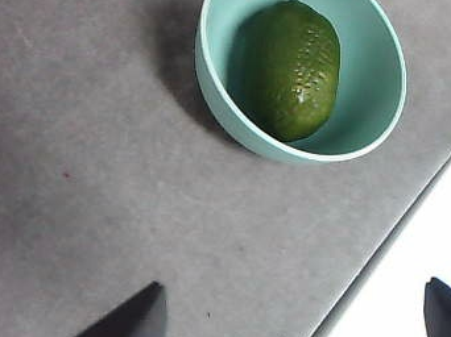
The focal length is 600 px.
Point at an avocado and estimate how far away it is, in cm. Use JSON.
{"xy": [292, 70], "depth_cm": 31.4}
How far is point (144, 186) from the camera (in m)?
0.306
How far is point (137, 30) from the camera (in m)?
0.332
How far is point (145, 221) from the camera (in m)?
0.301
